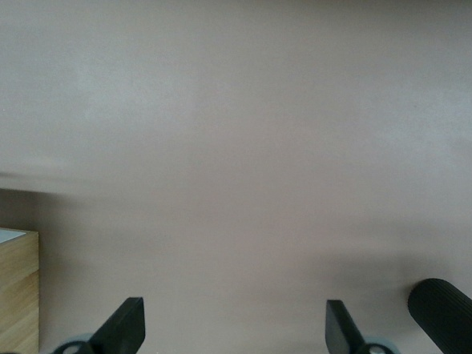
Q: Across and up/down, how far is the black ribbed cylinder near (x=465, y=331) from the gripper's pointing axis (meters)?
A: right: 0.306 m and down: 0.166 m
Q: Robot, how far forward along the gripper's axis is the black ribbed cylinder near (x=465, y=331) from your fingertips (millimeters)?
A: approximately 249 mm
